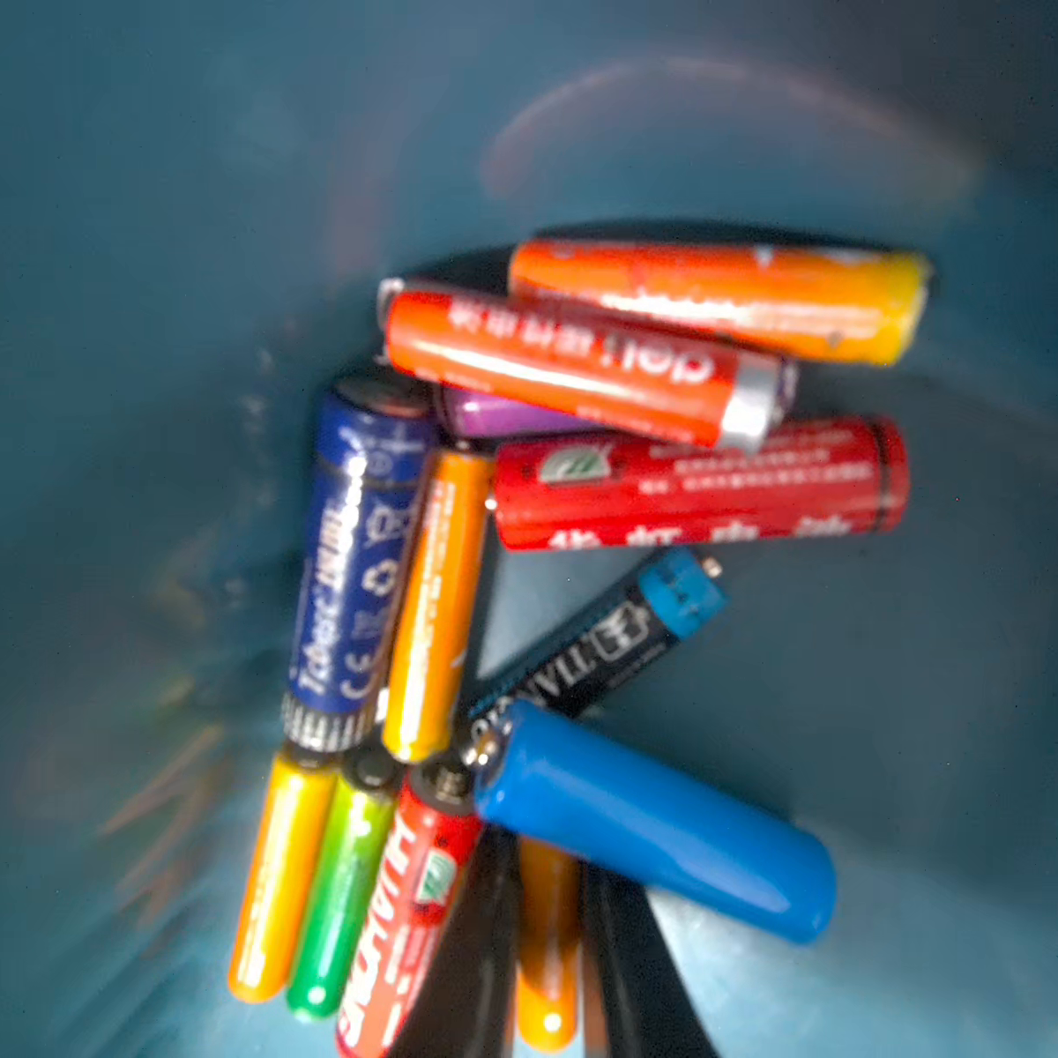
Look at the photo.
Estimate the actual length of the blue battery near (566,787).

0.051 m.

